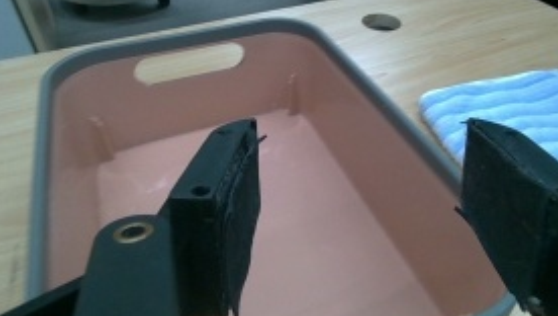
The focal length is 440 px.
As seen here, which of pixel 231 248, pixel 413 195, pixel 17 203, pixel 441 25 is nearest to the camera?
pixel 231 248

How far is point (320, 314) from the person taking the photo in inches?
10.11

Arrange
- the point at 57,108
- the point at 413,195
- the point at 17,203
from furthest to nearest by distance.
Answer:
the point at 17,203, the point at 57,108, the point at 413,195

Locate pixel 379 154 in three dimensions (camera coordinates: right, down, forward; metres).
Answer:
(0.065, -0.002, 0.279)

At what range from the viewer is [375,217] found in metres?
0.301

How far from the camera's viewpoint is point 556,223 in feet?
0.223

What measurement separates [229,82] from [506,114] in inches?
9.42

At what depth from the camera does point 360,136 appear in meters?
0.296

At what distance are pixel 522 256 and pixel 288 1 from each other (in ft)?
6.418

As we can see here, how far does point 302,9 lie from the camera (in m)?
0.560

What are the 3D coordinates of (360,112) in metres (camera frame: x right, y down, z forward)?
(0.055, -0.030, 0.289)

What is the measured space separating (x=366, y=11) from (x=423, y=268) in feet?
1.285

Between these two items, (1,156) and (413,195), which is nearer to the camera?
(413,195)

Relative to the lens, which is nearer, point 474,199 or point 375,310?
point 474,199

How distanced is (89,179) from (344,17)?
36.3 cm

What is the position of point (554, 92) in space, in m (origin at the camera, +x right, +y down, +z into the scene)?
(0.255, -0.060, 0.381)

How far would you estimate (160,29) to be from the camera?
1.718 metres

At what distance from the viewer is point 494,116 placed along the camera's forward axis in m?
0.364

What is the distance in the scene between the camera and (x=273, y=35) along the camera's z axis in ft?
1.137

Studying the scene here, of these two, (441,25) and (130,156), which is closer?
(130,156)

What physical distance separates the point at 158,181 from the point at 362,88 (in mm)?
166

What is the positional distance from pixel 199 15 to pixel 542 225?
186.9 cm

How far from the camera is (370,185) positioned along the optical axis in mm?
298
